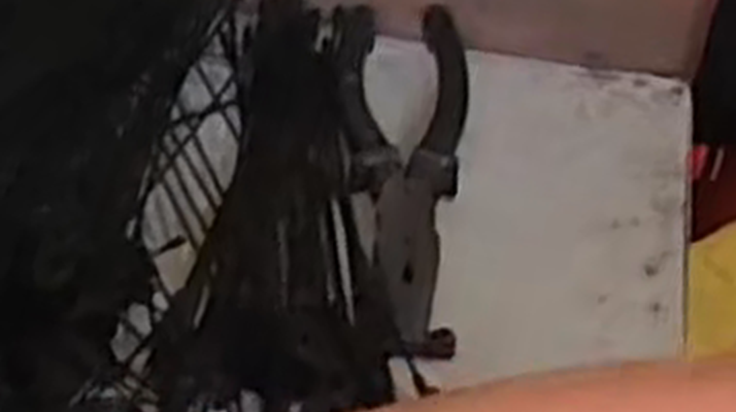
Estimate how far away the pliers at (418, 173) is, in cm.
52.4
